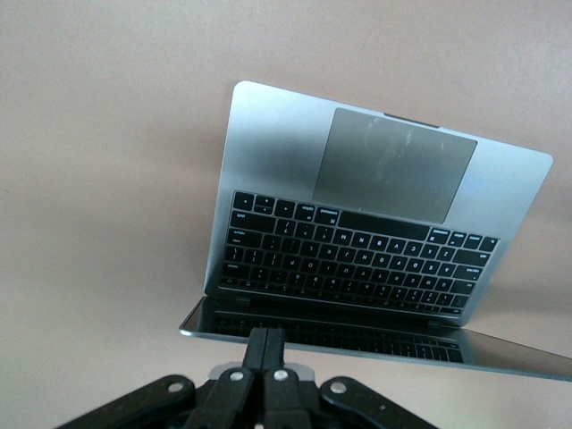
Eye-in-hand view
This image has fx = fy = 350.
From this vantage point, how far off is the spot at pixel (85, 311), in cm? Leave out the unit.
35.0
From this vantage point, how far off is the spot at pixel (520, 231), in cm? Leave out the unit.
35.8
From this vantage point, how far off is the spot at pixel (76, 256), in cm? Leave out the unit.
32.4
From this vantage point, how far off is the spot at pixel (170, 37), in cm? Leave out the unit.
25.9
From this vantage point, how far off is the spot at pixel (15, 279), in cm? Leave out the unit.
32.8
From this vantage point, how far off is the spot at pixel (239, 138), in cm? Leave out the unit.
28.7
